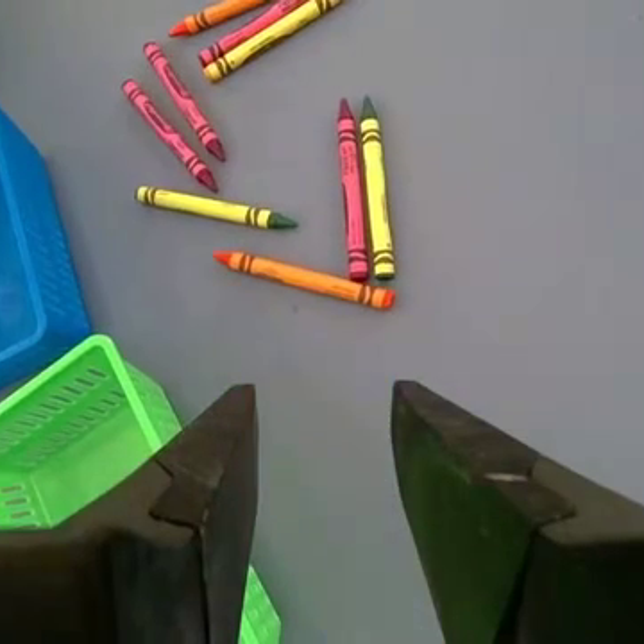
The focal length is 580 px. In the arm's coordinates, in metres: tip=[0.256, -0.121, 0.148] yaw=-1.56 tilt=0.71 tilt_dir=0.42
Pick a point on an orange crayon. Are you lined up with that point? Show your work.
Orange crayon: at (328, 285)
Spot straight below the gripper: (409, 458)
Gap right in the picture ≈ -0.030 m
Gap up in the picture ≈ 0.076 m
Picture right, in the arm's axes = (cos(yaw), sin(yaw)) = (cos(-1.56), sin(-1.56)) = (0.011, -1.000)
Picture up, in the arm's axes = (-sin(yaw), cos(yaw)) = (1.000, 0.011)
Move = gap right × picture right + gap up × picture up = -0.030 × (0.011, -1.000) + 0.076 × (1.000, 0.011) = (0.076, 0.031) m
Goal = tip + move = (0.256, -0.121) + (0.076, 0.031) = (0.332, -0.090) m
Length of the move = √(0.076² + 0.031²) = 0.082 m
Lined up (within 0.02 m)? 0.082 ≥ 0.02, so no
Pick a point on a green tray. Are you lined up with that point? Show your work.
Green tray: at (33, 462)
Spot straight below the gripper: (409, 458)
Gap right in the picture ≈ -0.185 m
Gap up in the picture ≈ -0.001 m
Picture right, in the arm's axes = (cos(yaw), sin(yaw)) = (cos(-1.56), sin(-1.56)) = (0.011, -1.000)
Picture up, in the arm's axes = (-sin(yaw), cos(yaw)) = (1.000, 0.011)
Move = gap right × picture right + gap up × picture up = -0.185 × (0.011, -1.000) + (-0.001) × (1.000, 0.011) = (-0.003, 0.185) m
Goal = tip + move = (0.256, -0.121) + (-0.003, 0.185) = (0.253, 0.064) m
Length of the move = √((-0.003)² + 0.185²) = 0.185 m
Lined up (within 0.02 m)? 0.185 ≥ 0.02, so no
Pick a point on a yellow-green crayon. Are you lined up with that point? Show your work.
Yellow-green crayon: at (383, 260)
Spot straight below the gripper: (409, 458)
Gap right in the picture ≈ -0.004 m
Gap up in the picture ≈ 0.085 m
Picture right, in the arm's axes = (cos(yaw), sin(yaw)) = (cos(-1.56), sin(-1.56)) = (0.011, -1.000)
Picture up, in the arm's axes = (-sin(yaw), cos(yaw)) = (1.000, 0.011)
Move = gap right × picture right + gap up × picture up = -0.004 × (0.011, -1.000) + 0.085 × (1.000, 0.011) = (0.085, 0.005) m
Goal = tip + move = (0.256, -0.121) + (0.085, 0.005) = (0.341, -0.116) m
Length of the move = √(0.085² + 0.005²) = 0.085 m
Lined up (within 0.02 m)? 0.085 ≥ 0.02, so no
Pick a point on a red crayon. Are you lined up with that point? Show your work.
Red crayon: at (181, 95)
Spot straight below the gripper: (409, 458)
Gap right in the picture ≈ -0.105 m
Gap up in the picture ≈ 0.190 m
Picture right, in the arm's axes = (cos(yaw), sin(yaw)) = (cos(-1.56), sin(-1.56)) = (0.011, -1.000)
Picture up, in the arm's axes = (-sin(yaw), cos(yaw)) = (1.000, 0.011)
Move = gap right × picture right + gap up × picture up = -0.105 × (0.011, -1.000) + 0.190 × (1.000, 0.011) = (0.189, 0.107) m
Goal = tip + move = (0.256, -0.121) + (0.189, 0.107) = (0.445, -0.014) m
Length of the move = √(0.189² + 0.107²) = 0.217 m
Lined up (within 0.02 m)? 0.217 ≥ 0.02, so no
